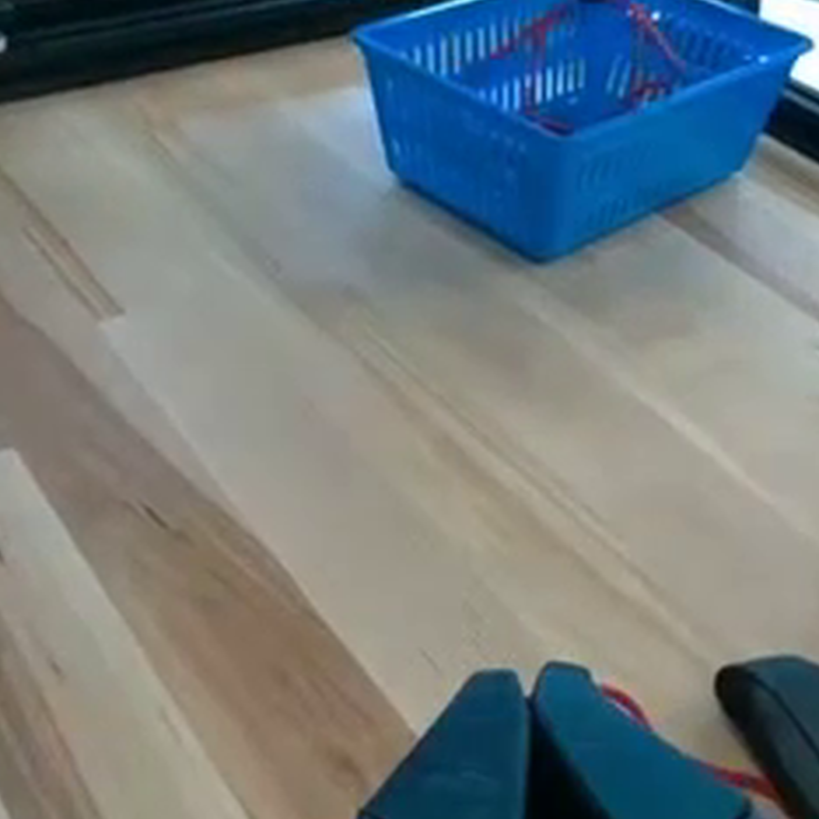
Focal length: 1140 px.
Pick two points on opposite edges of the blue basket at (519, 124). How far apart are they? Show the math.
Physical size ≈ 16.7 cm
Edge pixels: (391, 159), (806, 46)
Size in the image = sqrt((806 - 391)^2 + (159 - 46)^2) = 430 px
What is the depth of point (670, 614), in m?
0.30
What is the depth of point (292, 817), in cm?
25.1
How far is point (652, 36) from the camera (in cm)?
49.5
